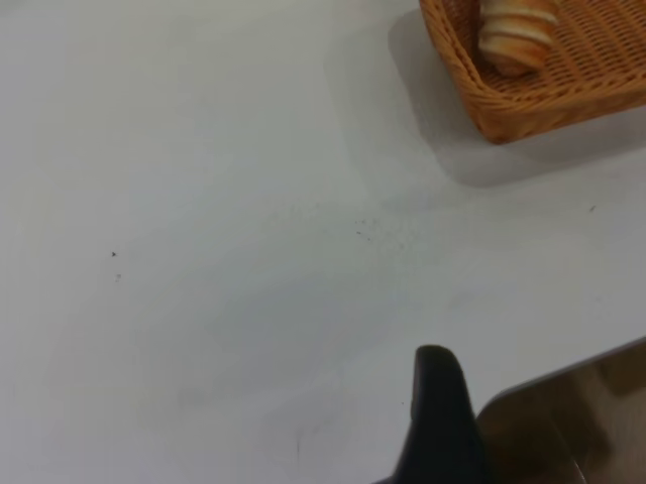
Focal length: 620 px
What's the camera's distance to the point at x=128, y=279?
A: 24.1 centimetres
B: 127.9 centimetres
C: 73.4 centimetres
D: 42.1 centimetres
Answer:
D
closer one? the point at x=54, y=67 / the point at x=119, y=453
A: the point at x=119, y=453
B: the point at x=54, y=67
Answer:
A
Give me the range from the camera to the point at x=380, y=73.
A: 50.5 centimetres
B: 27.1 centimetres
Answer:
A
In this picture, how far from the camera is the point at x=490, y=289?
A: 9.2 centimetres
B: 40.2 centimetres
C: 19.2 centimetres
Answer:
B
